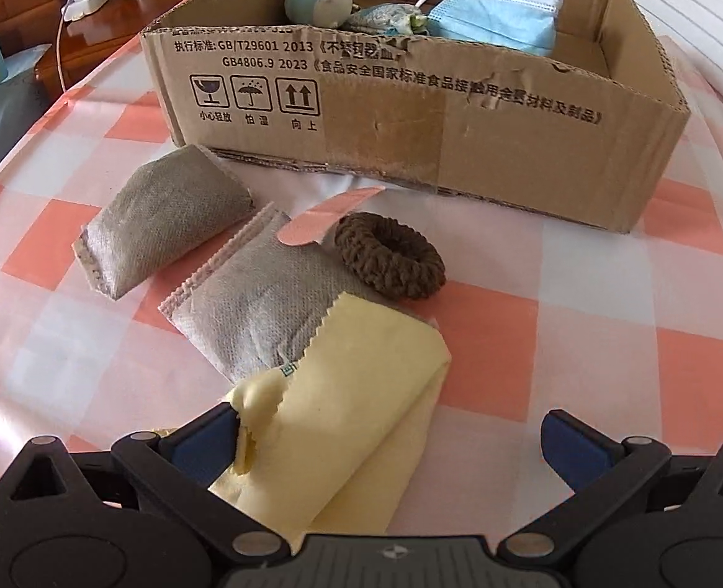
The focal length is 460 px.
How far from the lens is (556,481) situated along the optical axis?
0.142 meters

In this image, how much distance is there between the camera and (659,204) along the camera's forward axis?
0.218m

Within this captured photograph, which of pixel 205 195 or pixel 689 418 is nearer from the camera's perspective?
pixel 689 418

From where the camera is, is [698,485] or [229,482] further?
[229,482]

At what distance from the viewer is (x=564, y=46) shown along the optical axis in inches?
12.16

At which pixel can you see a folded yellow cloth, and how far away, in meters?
(347, 436), 0.124 meters

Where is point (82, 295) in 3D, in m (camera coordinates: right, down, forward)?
(-0.134, 0.000, 0.194)

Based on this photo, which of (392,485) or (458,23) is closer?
(392,485)

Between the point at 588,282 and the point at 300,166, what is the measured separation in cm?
15.1

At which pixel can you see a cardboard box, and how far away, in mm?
[534,138], 174 mm

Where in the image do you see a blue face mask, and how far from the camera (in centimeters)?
(497,17), 25.3 centimeters

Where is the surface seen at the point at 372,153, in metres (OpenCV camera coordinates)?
(0.005, -0.066, 0.211)

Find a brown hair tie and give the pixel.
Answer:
(388,256)

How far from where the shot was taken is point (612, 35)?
27.7 cm

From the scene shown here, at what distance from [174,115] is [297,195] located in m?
0.086

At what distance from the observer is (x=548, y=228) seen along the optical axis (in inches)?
8.21

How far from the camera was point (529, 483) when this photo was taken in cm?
14.3

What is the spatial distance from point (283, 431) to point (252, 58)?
0.156 meters

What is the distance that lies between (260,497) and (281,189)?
154mm

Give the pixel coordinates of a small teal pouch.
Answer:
(385, 18)

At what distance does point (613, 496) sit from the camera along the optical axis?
64 millimetres

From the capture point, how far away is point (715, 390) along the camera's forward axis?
15.4 centimetres

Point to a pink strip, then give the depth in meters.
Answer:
(323, 215), 0.191 meters
